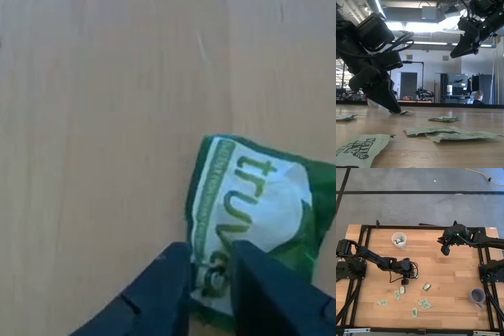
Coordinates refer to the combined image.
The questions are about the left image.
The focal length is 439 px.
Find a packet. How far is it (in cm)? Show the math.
Location: (262, 215)
Endpoints: (186, 220), (317, 258)
Size in the image = √((317 - 186)² + (258 - 220)²) = 136 px
Physical size ≈ 3.3 cm
Depth = focal length × physical size / size in the image = 439 × 3.3 / 136 = 10.7 cm
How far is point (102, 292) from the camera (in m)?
0.106
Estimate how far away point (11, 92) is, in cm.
12.5
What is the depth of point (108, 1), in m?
0.137
